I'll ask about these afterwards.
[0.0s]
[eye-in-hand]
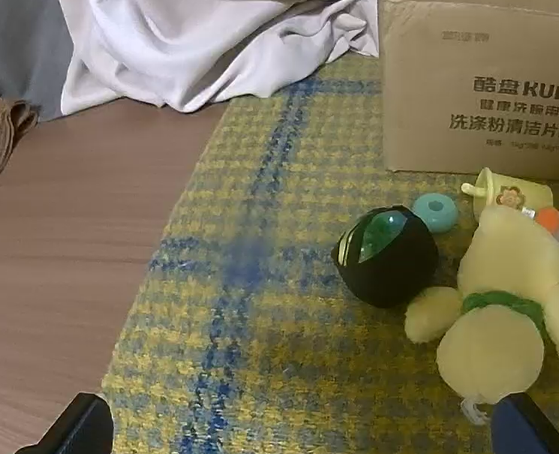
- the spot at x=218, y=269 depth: 33.8 centimetres
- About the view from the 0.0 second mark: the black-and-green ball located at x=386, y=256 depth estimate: 25.6 centimetres
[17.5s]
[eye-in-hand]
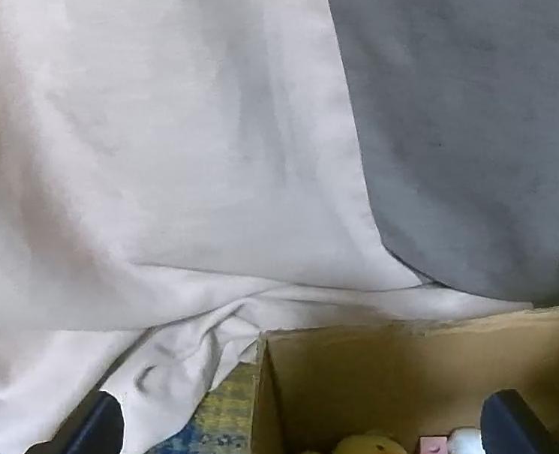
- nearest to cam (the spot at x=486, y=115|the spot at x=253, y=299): the spot at x=486, y=115
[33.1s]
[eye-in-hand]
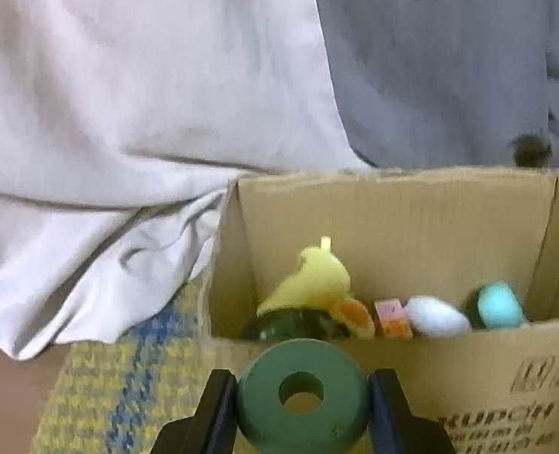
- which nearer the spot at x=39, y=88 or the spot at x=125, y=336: the spot at x=39, y=88
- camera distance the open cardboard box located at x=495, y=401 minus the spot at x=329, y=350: 7.5 centimetres
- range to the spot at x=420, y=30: 32.7 centimetres
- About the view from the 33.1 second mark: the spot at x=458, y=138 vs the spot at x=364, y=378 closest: the spot at x=364, y=378
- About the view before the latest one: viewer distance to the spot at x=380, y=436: 28.3 centimetres
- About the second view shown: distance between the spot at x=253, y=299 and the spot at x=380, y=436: 17.1 centimetres
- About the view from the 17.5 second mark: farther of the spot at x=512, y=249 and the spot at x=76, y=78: the spot at x=512, y=249
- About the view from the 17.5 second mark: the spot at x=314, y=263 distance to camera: 35.9 centimetres
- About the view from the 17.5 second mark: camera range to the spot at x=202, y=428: 37.5 centimetres
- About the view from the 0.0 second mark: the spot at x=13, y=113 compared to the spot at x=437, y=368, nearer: the spot at x=437, y=368
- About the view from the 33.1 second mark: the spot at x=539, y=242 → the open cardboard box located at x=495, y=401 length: 16.9 centimetres
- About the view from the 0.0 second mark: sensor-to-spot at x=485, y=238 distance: 24.4 centimetres
